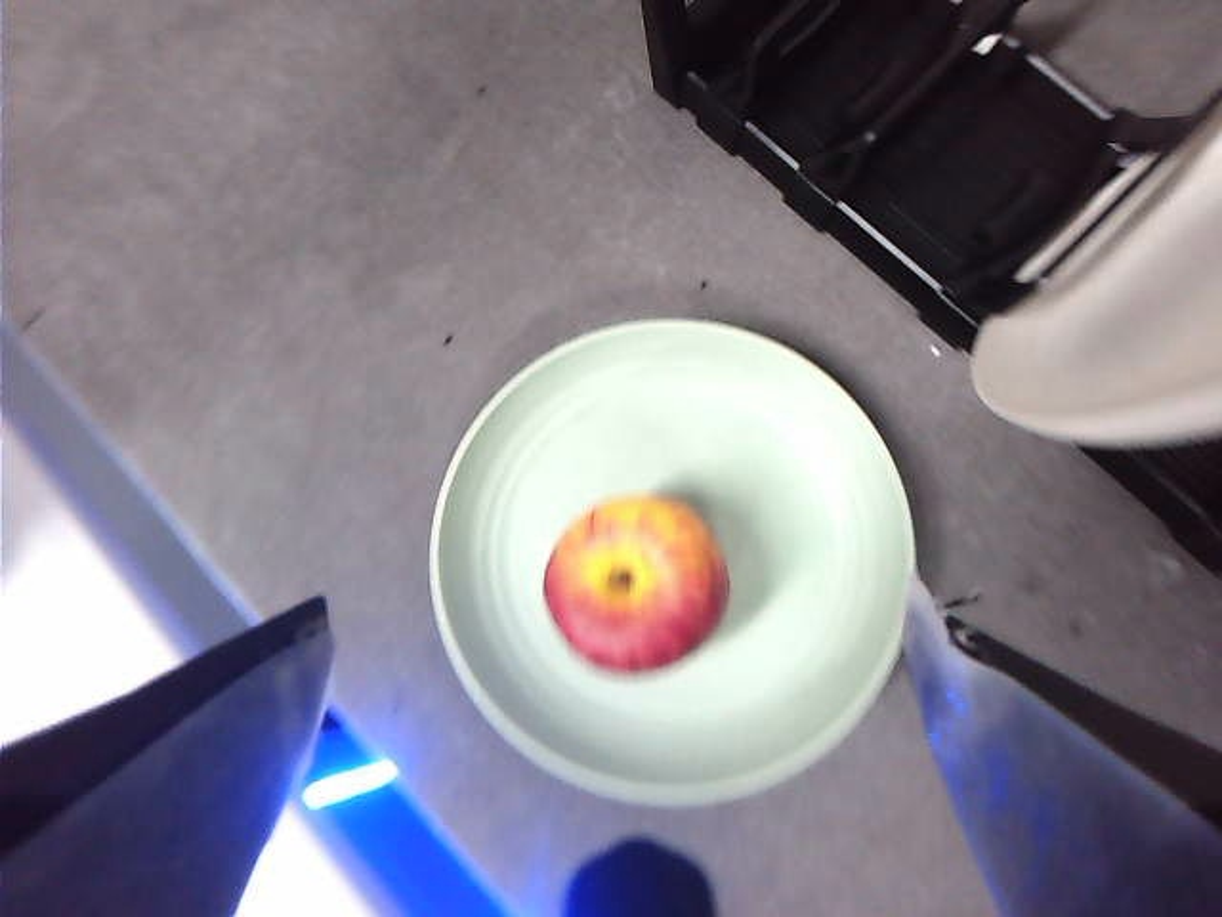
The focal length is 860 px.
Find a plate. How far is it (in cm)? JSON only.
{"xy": [802, 478], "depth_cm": 37.0}
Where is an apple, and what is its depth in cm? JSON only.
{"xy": [638, 585], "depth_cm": 31.1}
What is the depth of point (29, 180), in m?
0.433
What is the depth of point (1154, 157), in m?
0.333
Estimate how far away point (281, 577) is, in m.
0.393
